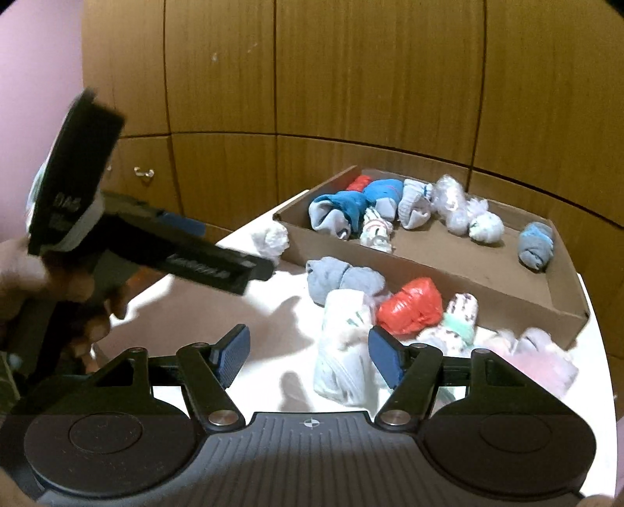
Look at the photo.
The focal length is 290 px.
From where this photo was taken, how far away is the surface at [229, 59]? around 44.2 centimetres
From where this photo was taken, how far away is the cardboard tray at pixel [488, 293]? around 19.7 centimetres
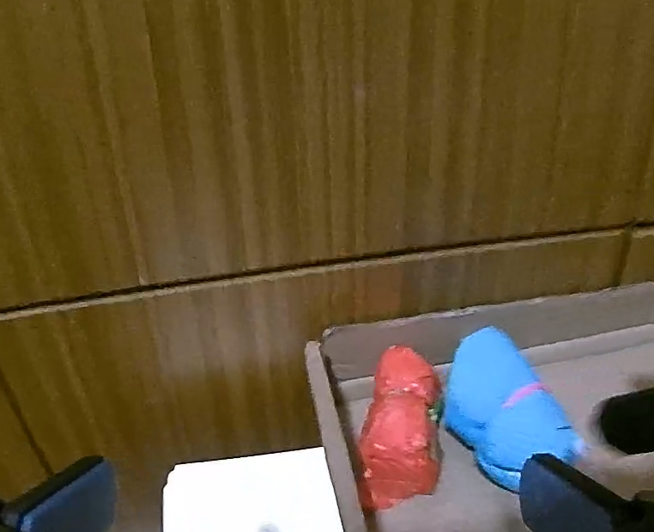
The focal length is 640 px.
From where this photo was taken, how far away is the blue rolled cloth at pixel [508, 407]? around 28.2 centimetres
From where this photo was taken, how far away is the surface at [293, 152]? around 27.7 centimetres
